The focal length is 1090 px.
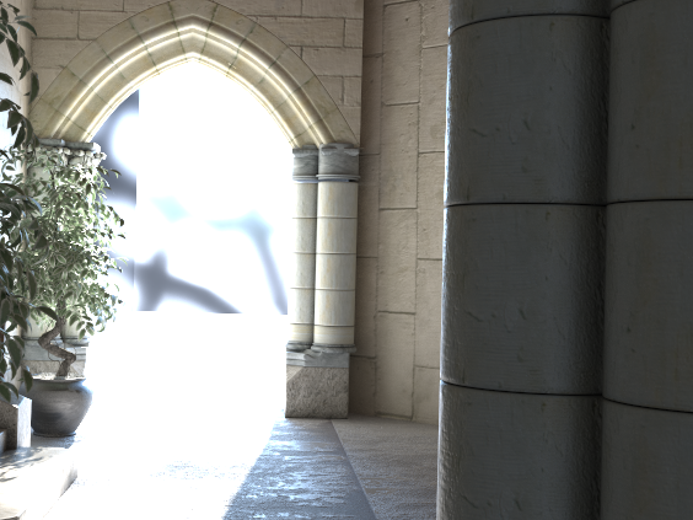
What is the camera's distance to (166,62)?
7.07m

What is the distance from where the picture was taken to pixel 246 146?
8.82 meters

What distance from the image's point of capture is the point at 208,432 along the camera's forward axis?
625cm

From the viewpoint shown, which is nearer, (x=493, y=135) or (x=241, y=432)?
(x=493, y=135)

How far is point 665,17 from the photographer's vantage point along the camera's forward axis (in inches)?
48.3

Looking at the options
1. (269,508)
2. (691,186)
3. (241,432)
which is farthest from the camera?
(241,432)

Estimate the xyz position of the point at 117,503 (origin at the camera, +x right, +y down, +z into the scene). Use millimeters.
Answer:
(-918, 974, 4337)

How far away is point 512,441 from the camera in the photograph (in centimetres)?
135

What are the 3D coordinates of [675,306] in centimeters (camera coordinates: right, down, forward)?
(36, 5, 121)

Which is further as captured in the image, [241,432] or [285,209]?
[285,209]

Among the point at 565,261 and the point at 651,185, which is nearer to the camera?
the point at 651,185

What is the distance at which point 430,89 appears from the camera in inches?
273

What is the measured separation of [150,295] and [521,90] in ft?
25.0

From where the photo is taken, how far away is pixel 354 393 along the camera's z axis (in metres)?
7.28

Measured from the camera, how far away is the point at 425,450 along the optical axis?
19.3 feet

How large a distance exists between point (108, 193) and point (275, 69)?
2384 millimetres

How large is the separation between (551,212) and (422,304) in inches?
221

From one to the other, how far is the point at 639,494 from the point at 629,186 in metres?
0.35

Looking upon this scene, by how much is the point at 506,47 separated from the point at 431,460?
4.43 m

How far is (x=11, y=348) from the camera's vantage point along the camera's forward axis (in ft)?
8.43

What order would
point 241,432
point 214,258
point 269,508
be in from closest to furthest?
point 269,508, point 241,432, point 214,258

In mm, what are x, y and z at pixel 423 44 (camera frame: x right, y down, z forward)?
(490, -1379, 6981)

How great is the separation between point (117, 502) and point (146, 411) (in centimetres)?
270
